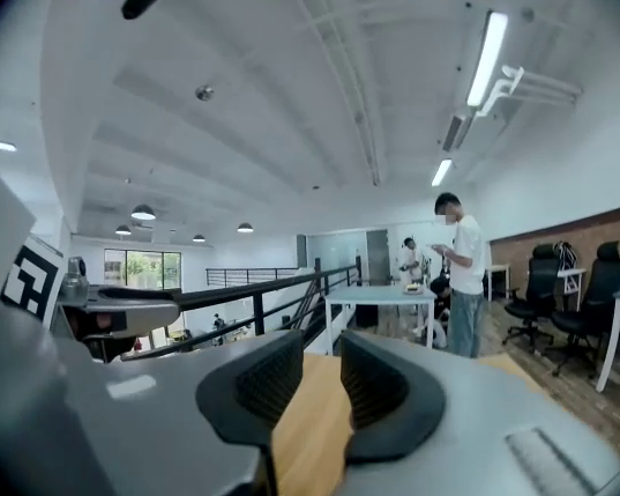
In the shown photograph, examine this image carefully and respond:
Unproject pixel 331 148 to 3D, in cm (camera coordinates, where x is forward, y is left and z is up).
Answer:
(316.3, -41.6, 198.6)

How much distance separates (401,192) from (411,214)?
65.8 cm

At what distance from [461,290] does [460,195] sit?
13.351 feet

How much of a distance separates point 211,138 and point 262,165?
48.91 inches

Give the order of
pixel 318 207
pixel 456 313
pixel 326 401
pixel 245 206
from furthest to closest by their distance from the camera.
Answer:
pixel 245 206 > pixel 318 207 > pixel 456 313 > pixel 326 401

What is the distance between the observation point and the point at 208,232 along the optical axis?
654.7cm

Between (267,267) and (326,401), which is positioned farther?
(267,267)

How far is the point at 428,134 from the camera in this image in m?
2.34

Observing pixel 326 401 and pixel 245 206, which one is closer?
pixel 326 401

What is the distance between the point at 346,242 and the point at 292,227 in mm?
1796

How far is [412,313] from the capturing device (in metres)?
2.80

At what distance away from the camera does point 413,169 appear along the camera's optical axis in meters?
3.58

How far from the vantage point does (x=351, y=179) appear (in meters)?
4.53

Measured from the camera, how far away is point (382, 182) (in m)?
4.17

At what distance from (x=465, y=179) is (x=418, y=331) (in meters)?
3.98

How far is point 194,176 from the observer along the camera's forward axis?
3.55 m

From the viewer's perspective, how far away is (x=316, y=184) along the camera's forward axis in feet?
15.79

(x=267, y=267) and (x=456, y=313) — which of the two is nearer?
(x=456, y=313)

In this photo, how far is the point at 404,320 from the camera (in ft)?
8.38

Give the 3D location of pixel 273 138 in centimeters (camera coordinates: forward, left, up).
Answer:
(278.8, 68.6, 195.6)

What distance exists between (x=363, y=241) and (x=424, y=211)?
80.53 inches

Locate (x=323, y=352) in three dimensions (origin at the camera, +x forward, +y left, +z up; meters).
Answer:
(1.813, -0.144, -1.185)

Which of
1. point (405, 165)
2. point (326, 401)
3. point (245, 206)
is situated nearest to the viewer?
point (326, 401)
